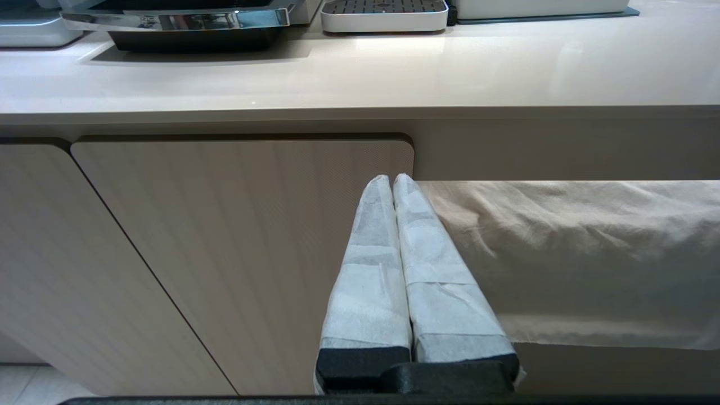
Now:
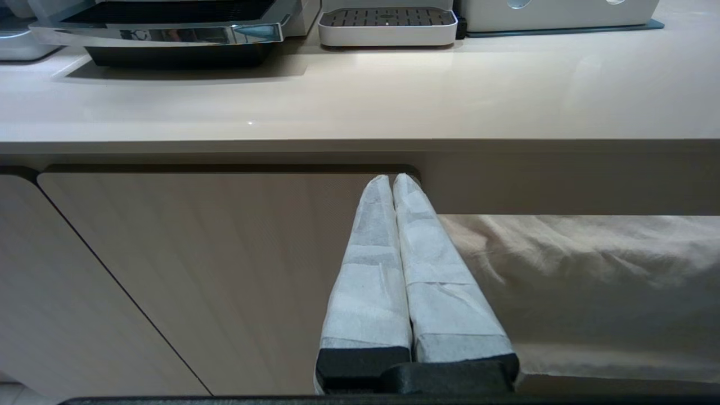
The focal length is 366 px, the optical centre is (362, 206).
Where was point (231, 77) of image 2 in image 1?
[242, 59]
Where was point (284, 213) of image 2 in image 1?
[292, 179]
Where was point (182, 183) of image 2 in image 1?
[200, 150]
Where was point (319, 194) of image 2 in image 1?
[323, 160]
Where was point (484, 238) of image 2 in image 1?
[475, 215]
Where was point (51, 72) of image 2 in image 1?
[77, 56]
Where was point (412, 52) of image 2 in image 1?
[407, 36]
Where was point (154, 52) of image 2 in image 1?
[171, 36]
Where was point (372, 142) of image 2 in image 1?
[369, 110]
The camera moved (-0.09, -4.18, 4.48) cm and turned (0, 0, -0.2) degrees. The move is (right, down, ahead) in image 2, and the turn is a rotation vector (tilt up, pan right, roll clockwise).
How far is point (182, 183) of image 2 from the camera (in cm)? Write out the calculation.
Same point in image 1: (200, 150)
Lens distortion: small
With the camera's turn undone = (200, 150) rotated by (0, 0, 0.2) degrees = (200, 149)
Parallax in y = 149 − 183 = -34 px
Pixels from centre = 149 − 206 = -57 px
Depth = (focal length × move down − pixels from centre × move ahead) / parallax = (366 × (-4.18) − (-57) × 4.48) / (-34) = (-1529.88 − (-255.36)) / (-34) = -1274.52 / (-34) = 37.5 cm
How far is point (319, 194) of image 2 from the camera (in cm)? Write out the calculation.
Same point in image 1: (323, 160)
Lens distortion: small
With the camera's turn undone = (323, 160) rotated by (0, 0, 0.2) degrees = (323, 160)
Parallax in y = 160 − 194 = -34 px
Pixels from centre = 160 − 206 = -46 px
Depth = (focal length × move down − pixels from centre × move ahead) / parallax = (366 × (-4.18) − (-46) × 4.48) / (-34) = (-1529.88 − (-206.08)) / (-34) = -1323.8 / (-34) = 38.9 cm
